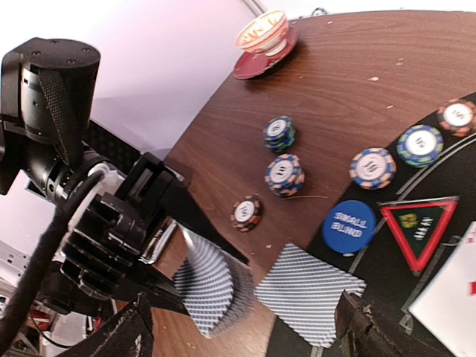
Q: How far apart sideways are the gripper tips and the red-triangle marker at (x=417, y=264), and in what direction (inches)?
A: I'd say 5.2 inches to the right.
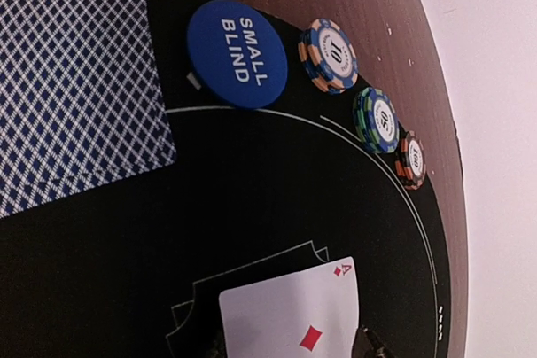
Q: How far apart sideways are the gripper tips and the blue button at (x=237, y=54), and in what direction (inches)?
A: I'd say 0.8 inches to the left.
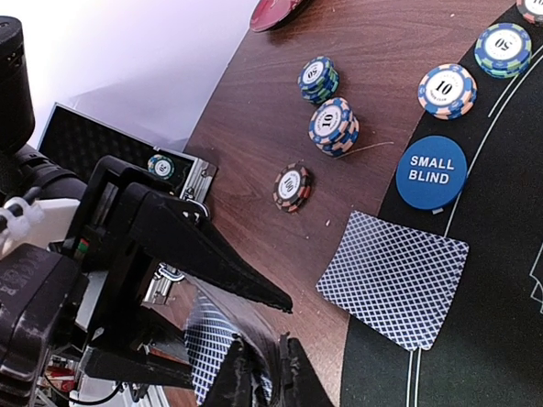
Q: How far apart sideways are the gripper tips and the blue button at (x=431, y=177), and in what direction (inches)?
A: I'd say 4.0 inches to the right.
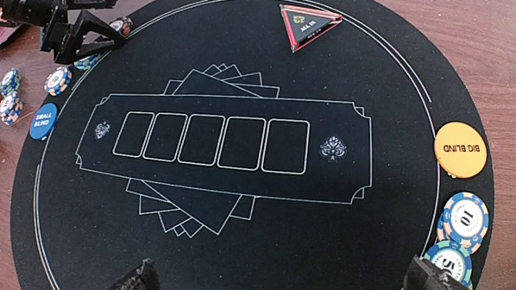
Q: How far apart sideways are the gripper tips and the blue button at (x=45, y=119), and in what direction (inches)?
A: I'd say 11.0 inches to the left.
